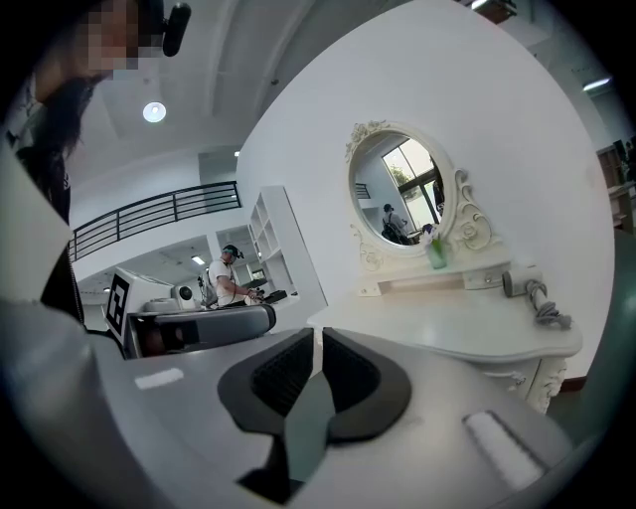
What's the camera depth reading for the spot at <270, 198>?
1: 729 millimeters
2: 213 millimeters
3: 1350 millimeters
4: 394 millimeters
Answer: 3: 1350 millimeters
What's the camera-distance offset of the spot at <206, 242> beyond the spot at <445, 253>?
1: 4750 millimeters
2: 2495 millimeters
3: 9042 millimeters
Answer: 2: 2495 millimeters
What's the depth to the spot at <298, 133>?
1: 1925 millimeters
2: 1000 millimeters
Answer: 2: 1000 millimeters
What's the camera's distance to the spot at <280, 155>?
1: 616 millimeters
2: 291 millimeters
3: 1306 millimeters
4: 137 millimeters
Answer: 3: 1306 millimeters
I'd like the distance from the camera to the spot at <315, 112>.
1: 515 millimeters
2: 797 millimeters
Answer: 2: 797 millimeters
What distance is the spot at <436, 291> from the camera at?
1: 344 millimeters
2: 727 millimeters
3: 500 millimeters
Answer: 3: 500 millimeters
